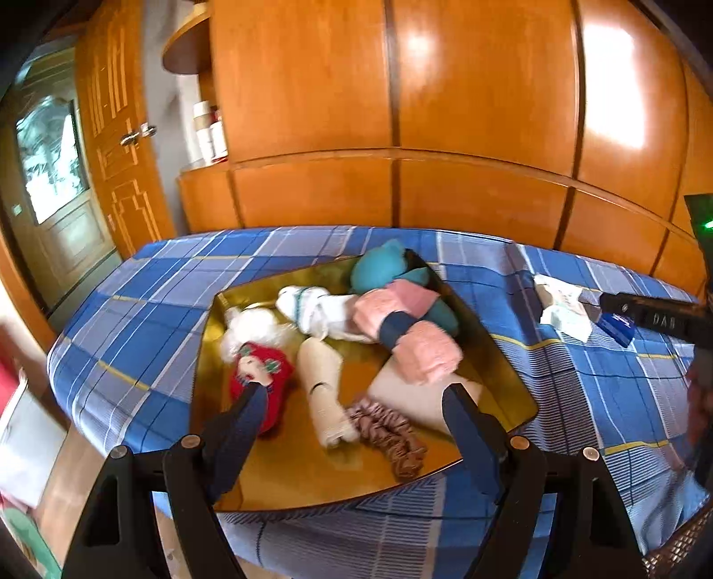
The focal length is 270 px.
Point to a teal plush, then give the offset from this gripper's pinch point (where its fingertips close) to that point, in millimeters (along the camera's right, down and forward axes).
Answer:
(379, 267), offset (30, -85, 192)

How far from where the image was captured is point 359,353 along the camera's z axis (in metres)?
0.30

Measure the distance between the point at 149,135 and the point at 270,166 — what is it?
767mm

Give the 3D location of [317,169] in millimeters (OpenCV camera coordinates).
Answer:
(-76, -295, 517)

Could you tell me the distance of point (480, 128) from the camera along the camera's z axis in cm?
38.7

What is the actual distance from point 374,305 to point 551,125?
0.51m

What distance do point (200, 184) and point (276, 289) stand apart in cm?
51.5

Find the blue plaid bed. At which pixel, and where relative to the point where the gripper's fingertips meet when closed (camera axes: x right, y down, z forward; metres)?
(134, 339), offset (-0.363, 0.013, 0.213)

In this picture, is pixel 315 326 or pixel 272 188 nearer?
pixel 315 326

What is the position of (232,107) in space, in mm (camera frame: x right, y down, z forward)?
(-268, -448, 437)

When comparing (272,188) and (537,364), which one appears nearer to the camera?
(537,364)

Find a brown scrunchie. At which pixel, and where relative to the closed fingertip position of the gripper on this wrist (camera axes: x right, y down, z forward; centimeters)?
(388,434), offset (2.9, 6.9, 8.0)

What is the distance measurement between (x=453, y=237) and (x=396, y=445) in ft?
1.34

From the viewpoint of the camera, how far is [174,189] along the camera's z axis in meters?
0.94

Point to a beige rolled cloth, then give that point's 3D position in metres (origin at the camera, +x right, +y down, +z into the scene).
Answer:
[323,392], at (-0.025, 0.068, 0.220)

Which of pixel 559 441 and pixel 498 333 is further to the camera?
pixel 498 333

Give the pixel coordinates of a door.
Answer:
[116,156]

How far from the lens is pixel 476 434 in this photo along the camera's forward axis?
7.9 cm

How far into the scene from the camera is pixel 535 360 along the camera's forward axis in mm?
270

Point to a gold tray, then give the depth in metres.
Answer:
[312, 472], 0.203 metres

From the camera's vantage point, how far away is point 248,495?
0.609ft

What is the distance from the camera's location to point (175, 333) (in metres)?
0.35

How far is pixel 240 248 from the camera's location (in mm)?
533
